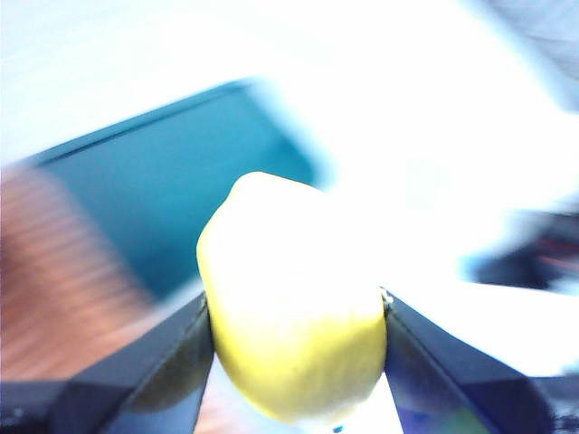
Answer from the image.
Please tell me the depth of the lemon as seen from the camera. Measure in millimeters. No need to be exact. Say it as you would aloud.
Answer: one hundred millimetres
